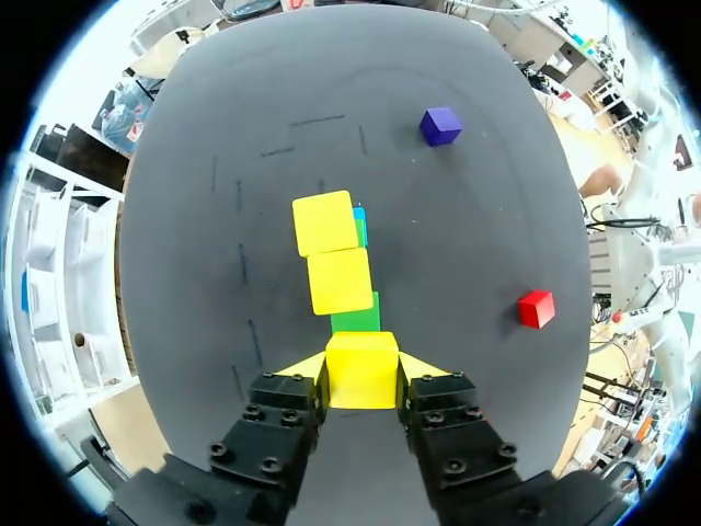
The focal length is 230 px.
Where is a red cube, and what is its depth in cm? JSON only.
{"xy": [537, 306], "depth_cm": 18.1}
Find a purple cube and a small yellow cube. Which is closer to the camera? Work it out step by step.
Purple cube: at (441, 125), depth: about 18.3 cm
Small yellow cube: at (340, 274), depth: about 11.2 cm
Compare the depths: 11.2 < 18.3
Closer to the camera: small yellow cube
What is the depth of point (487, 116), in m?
0.222
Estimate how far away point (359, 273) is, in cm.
11.3
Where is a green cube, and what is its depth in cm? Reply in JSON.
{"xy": [362, 320], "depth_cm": 14.2}
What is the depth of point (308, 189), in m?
0.203
